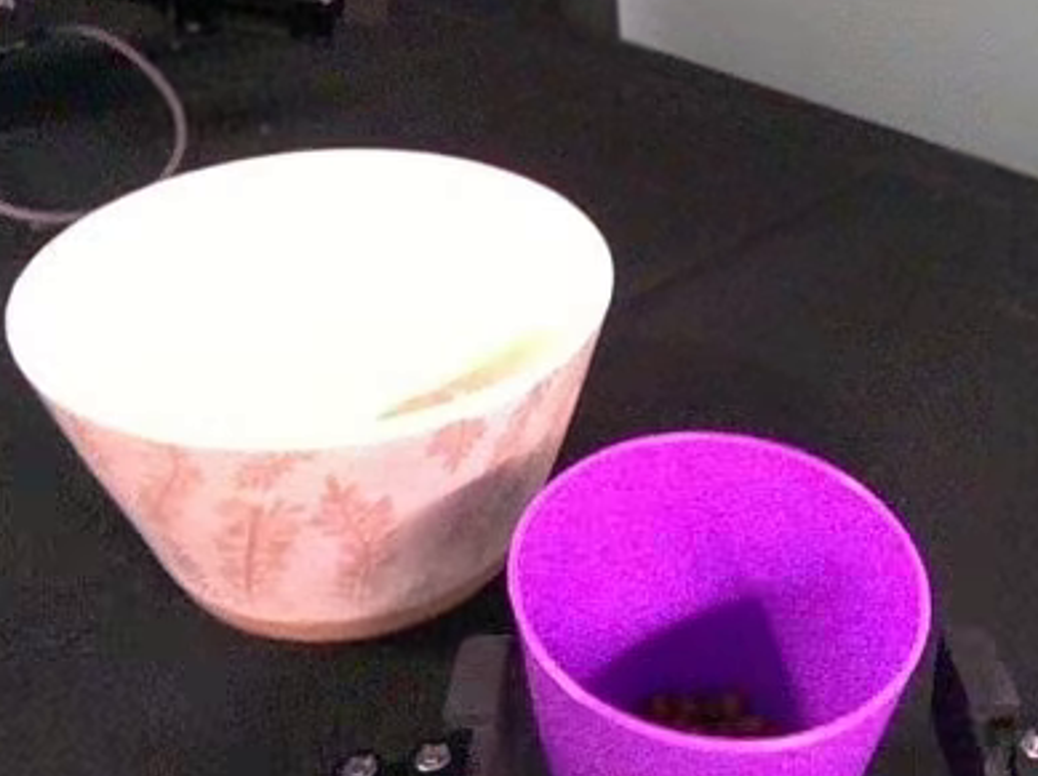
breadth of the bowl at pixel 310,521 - 5.0 in
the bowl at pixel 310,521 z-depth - 7.9 in
